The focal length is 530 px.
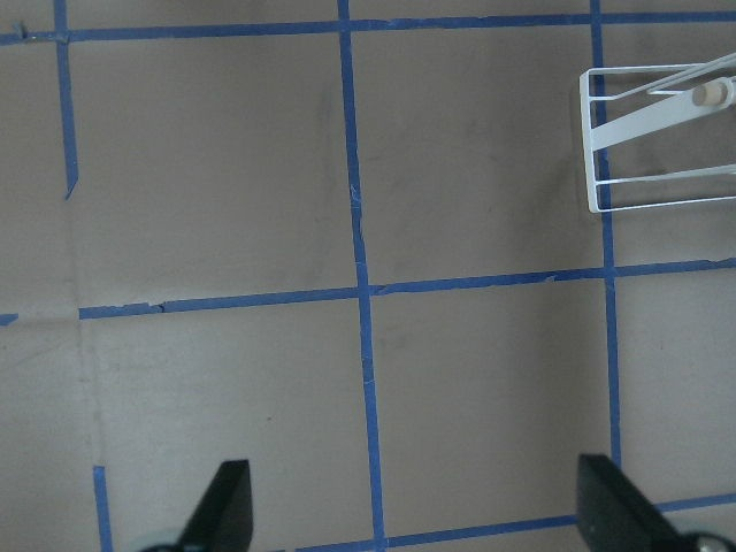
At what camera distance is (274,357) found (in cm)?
48.6

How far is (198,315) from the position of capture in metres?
0.478

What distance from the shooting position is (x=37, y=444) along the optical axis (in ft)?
1.542

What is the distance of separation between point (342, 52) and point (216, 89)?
11.6 centimetres

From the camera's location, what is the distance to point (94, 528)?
1.569 ft

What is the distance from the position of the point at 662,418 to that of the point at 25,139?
2.110 feet

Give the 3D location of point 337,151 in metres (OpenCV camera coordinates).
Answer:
(-0.030, -0.113, 0.483)

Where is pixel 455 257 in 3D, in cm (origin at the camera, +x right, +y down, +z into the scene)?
(8.0, -1.8, 49.9)

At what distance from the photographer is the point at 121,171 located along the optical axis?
46.6 centimetres

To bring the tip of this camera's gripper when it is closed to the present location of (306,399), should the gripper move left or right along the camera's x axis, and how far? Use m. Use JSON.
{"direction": "left", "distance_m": 0.070}

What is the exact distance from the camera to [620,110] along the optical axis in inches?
19.96

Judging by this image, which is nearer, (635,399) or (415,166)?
(415,166)

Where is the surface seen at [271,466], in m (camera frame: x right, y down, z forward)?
(-0.090, 0.175, 0.491)

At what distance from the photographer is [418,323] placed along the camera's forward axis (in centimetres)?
49.8

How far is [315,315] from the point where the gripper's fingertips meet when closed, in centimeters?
33.5

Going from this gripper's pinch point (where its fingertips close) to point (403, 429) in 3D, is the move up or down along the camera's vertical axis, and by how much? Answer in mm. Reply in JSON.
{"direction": "down", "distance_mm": 86}

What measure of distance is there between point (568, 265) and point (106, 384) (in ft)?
1.437

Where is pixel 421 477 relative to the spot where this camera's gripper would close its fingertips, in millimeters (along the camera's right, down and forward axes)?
(36, 133, 345)

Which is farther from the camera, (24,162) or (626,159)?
(626,159)

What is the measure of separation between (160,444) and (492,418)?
30.7 centimetres

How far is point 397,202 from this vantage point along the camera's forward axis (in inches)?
19.34

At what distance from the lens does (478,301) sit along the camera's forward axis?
19.81 inches

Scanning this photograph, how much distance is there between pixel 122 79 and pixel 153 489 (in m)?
0.364

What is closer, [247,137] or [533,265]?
[247,137]

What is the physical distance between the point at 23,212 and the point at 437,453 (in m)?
0.428
